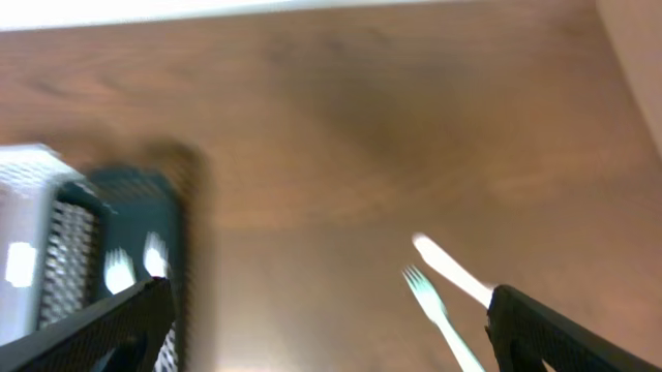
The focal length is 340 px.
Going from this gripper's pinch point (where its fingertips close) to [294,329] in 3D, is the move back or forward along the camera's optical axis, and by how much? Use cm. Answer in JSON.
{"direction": "forward", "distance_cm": 31.1}

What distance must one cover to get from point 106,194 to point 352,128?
12.79 inches

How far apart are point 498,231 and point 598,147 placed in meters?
0.208

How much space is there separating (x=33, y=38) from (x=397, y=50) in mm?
547

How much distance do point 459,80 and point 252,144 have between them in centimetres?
32.2

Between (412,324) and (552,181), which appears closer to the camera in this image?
(412,324)

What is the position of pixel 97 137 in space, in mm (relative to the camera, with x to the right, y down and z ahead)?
(-318, -64, 460)

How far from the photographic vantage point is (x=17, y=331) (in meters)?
0.390

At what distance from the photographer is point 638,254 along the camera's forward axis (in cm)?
44.4

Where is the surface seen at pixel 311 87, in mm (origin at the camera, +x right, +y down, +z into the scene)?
(-24, -143, 492)

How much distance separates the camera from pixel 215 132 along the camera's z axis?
469mm

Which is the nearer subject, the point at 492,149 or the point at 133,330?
the point at 133,330

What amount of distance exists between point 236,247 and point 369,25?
1.278ft

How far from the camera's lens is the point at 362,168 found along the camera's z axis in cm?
46.2

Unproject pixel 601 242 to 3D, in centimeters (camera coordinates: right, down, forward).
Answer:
(36.8, 7.8, 44.7)

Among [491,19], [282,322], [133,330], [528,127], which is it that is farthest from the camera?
[491,19]

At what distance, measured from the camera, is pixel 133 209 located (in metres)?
0.432

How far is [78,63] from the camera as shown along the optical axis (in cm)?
48.8

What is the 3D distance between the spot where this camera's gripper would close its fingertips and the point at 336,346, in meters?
0.346

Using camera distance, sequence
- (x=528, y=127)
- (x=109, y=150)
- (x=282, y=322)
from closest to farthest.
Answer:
(x=282, y=322), (x=109, y=150), (x=528, y=127)

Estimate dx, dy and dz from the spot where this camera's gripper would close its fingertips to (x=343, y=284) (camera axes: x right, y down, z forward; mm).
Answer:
(20, 91, 326)

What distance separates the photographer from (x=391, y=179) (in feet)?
1.509

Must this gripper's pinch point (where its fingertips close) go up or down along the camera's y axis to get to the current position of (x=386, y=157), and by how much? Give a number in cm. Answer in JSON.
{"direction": "up", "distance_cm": 7.2}

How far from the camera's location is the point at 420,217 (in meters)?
0.447

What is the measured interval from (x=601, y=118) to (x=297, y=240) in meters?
0.484

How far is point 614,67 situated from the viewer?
521 millimetres

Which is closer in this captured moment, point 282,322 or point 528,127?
point 282,322
